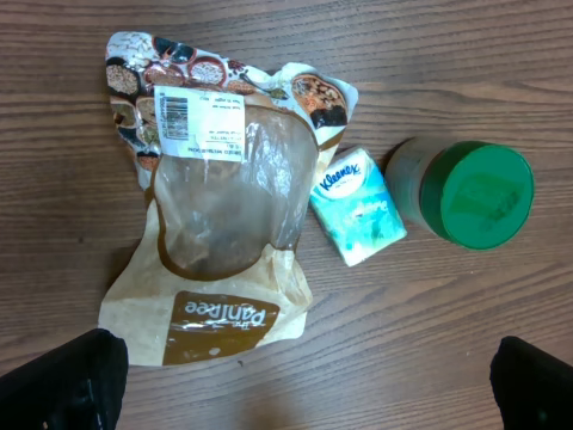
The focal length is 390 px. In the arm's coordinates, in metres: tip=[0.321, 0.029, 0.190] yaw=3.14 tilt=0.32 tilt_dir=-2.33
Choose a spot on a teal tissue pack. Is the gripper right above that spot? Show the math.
Teal tissue pack: at (350, 198)
Where the gripper would land: (249, 213)
Error right in the image ≈ 0.072 m
Error up in the image ≈ 0.005 m
Image right, in the arm's axes = (cos(yaw), sin(yaw)) = (cos(3.14), sin(3.14)) = (-1.000, 0.002)
Image up, in the arm's axes = (-sin(yaw), cos(yaw)) = (-0.002, -1.000)
Move = error right · image right + error up · image up = 0.072 · (-1.000, 0.002) + 0.005 · (-0.002, -1.000) = (-0.072, -0.005) m
Goal = tip + move = (0.321, 0.029) + (-0.072, -0.005) = (0.249, 0.024) m
Distance to move = √((-0.072)² + (-0.005)²) = 0.072 m
Lined up (within 0.02 m)? 0.072 ≥ 0.02, so no
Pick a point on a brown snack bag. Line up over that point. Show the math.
Brown snack bag: at (230, 129)
Where the gripper would land: (249, 213)
Error right in the image ≈ -0.010 m
Error up in the image ≈ 0.053 m
Image right, in the arm's axes = (cos(yaw), sin(yaw)) = (cos(3.14), sin(3.14)) = (-1.000, 0.002)
Image up, in the arm's axes = (-sin(yaw), cos(yaw)) = (-0.002, -1.000)
Move = error right · image right + error up · image up = -0.010 · (-1.000, 0.002) + 0.053 · (-0.002, -1.000) = (0.010, -0.053) m
Goal = tip + move = (0.321, 0.029) + (0.010, -0.053) = (0.331, -0.024) m
Distance to move = √(0.010² + (-0.053)²) = 0.054 m
Lined up before the move (within 0.02 m)? 0.054 ≥ 0.02, so no
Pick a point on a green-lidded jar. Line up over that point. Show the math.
Green-lidded jar: at (462, 184)
Where the gripper would land: (249, 213)
Error right in the image ≈ 0.123 m
Error up in the image ≈ 0.022 m
Image right, in the arm's axes = (cos(yaw), sin(yaw)) = (cos(3.14), sin(3.14)) = (-1.000, 0.002)
Image up, in the arm's axes = (-sin(yaw), cos(yaw)) = (-0.002, -1.000)
Move = error right · image right + error up · image up = 0.123 · (-1.000, 0.002) + 0.022 · (-0.002, -1.000) = (-0.123, -0.022) m
Goal = tip + move = (0.321, 0.029) + (-0.123, -0.022) = (0.198, 0.007) m
Distance to move = √((-0.123)² + (-0.022)²) = 0.125 m
Lined up before the move (within 0.02 m)? 0.125 ≥ 0.02, so no
